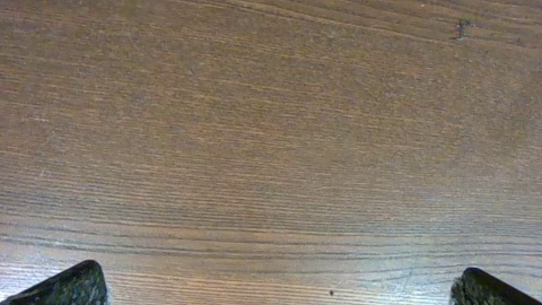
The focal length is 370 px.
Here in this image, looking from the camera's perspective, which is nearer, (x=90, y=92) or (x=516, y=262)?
(x=90, y=92)

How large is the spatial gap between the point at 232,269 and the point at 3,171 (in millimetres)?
156

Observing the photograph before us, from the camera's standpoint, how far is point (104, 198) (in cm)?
23.9

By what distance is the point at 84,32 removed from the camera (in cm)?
22.6

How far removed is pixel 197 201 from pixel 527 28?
251 millimetres

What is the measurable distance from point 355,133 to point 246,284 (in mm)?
126

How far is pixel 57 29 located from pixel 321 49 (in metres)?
0.161

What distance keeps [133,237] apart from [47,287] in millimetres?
173

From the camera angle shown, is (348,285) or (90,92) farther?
(348,285)

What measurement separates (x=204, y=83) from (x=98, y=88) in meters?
0.065

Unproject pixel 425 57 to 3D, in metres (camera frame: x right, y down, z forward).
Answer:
(0.102, -0.063, 0.237)

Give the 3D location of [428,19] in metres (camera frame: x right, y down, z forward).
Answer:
(0.103, -0.087, 0.234)

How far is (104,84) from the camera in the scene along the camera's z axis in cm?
23.0

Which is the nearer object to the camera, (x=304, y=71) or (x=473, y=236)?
(x=304, y=71)

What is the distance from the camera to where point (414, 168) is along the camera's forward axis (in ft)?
0.810

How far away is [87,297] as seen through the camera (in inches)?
3.42

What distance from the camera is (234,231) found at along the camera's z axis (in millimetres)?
247

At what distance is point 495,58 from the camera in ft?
0.786

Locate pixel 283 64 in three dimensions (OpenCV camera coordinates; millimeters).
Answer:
(8, -56, 234)

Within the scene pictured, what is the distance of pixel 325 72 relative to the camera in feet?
0.773

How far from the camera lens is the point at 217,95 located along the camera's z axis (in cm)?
23.4
